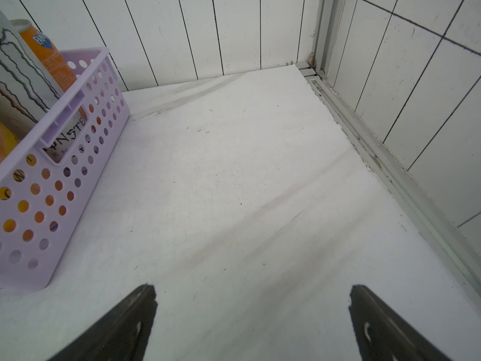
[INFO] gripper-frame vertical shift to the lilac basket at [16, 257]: 24mm down
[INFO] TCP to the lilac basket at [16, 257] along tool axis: 44mm
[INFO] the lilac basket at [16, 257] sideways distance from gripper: 173mm left
